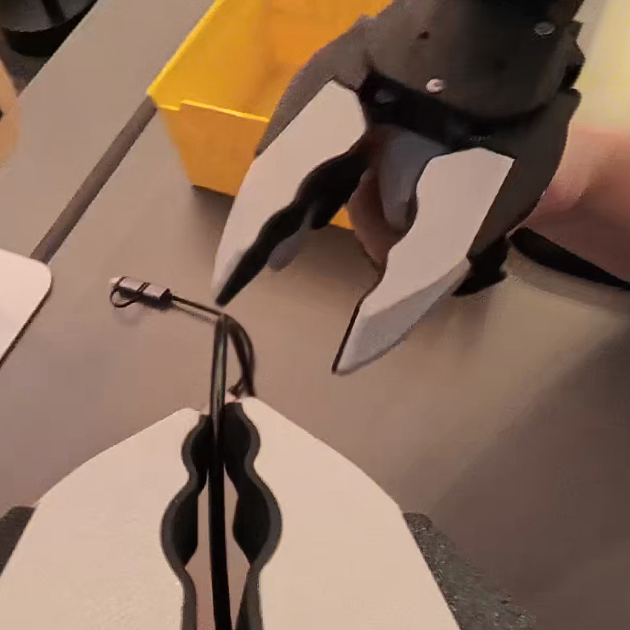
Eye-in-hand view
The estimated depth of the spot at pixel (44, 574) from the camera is 2.8 inches.
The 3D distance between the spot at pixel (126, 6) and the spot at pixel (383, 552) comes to 33.9 inches.
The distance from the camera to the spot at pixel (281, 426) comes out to 4.6 inches.
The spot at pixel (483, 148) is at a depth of 9.5 inches.
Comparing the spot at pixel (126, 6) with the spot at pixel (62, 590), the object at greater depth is the spot at pixel (126, 6).
